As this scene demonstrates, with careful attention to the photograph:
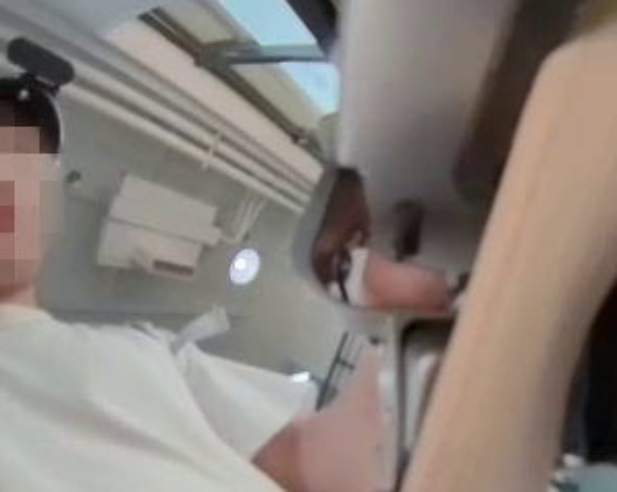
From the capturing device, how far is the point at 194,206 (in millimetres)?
4697

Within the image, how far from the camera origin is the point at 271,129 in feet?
14.531

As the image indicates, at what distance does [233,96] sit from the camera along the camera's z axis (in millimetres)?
3829

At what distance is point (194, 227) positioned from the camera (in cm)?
478.0
